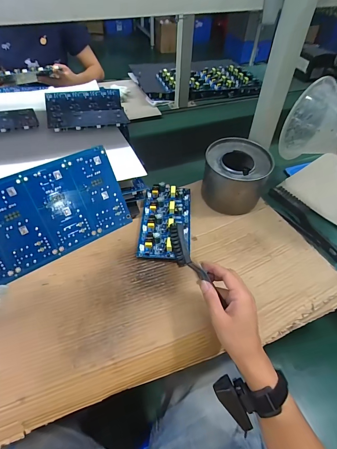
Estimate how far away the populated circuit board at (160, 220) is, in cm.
57.6
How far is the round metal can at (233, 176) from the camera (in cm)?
61.1
